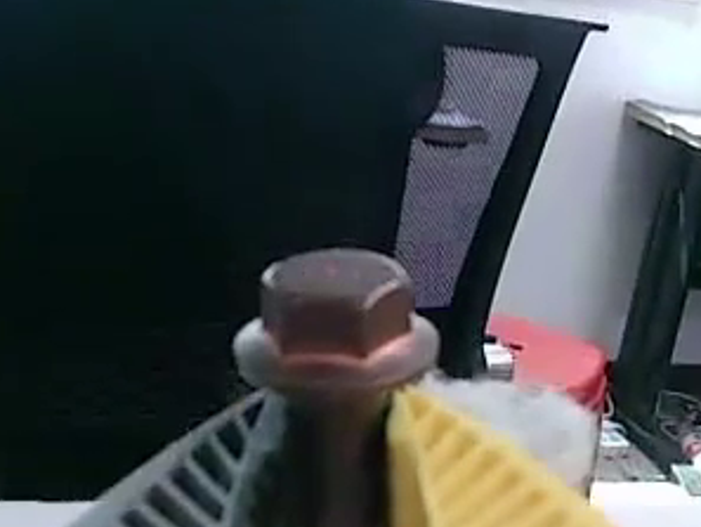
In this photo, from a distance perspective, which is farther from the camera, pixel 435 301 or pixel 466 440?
pixel 435 301

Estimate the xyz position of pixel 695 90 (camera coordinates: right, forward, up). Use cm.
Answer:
(69.8, 212.8, 34.9)

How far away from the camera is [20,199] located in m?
0.769

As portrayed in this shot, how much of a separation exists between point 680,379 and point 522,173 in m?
1.619

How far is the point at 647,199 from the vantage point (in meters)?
2.191

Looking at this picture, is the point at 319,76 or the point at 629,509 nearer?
the point at 629,509

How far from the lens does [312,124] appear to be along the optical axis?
75.0cm

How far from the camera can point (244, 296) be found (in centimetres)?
81.6

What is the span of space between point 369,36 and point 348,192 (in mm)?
122

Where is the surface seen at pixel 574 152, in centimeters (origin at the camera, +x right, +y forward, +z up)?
(45.6, 214.4, 22.5)

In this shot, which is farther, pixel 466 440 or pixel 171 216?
pixel 171 216

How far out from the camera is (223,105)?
732mm

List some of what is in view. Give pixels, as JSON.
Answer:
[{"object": "copper-coloured bolt", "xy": [338, 348]}]

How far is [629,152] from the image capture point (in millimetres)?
2157

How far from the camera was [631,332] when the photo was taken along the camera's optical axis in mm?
2163

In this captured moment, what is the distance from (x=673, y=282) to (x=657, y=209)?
0.531 ft

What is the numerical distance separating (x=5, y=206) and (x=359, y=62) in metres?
0.275

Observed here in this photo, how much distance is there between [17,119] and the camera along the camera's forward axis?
73.0 cm
